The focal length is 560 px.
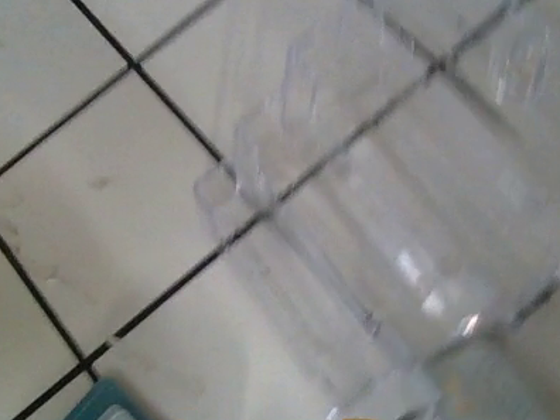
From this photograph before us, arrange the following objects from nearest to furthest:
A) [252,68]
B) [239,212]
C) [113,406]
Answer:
[113,406] → [239,212] → [252,68]

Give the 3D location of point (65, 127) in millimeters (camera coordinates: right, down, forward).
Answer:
(-101, -39, 261)

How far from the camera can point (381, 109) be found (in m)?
0.250

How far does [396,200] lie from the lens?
23.6cm

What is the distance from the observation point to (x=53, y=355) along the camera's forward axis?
0.228 meters

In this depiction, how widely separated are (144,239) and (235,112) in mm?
70

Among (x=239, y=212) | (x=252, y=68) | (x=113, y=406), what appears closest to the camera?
(x=113, y=406)

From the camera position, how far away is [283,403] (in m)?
0.215

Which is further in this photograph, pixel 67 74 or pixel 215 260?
pixel 67 74

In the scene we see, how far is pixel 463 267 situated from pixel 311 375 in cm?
7.4

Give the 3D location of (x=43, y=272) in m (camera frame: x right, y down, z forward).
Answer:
(-0.105, 0.027, 0.240)

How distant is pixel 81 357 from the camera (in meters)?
0.227

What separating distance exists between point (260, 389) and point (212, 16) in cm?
17.5

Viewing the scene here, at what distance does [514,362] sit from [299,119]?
0.436 feet

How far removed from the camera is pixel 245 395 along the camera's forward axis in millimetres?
217

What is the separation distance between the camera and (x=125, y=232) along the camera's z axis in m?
0.243

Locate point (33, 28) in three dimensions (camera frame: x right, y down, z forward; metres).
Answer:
(-0.125, -0.091, 0.281)

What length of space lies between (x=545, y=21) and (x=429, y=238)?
113mm

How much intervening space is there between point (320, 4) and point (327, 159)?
0.256ft

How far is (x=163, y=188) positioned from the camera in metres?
0.248

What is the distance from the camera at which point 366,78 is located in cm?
25.5

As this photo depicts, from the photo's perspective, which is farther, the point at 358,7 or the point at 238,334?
the point at 358,7
